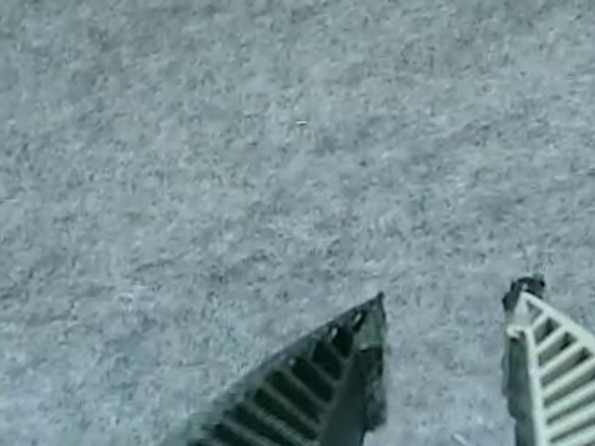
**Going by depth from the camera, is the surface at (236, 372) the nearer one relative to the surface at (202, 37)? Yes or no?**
yes

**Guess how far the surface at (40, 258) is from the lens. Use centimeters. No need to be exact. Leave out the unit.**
25

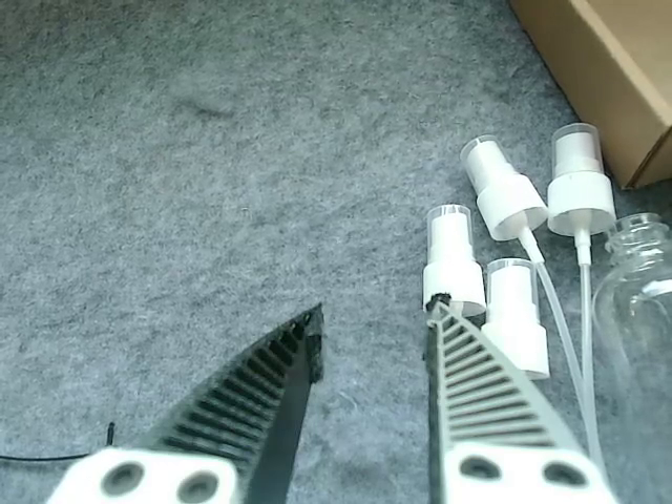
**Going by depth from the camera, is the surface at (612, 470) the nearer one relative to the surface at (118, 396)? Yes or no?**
yes

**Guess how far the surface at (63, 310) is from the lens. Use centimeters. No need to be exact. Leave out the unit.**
23

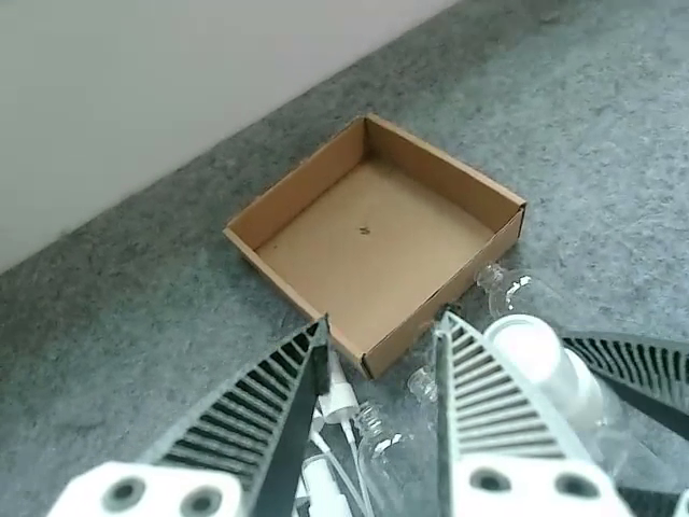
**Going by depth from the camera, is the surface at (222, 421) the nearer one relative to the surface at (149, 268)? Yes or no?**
yes

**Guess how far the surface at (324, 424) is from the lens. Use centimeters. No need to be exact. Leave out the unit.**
31

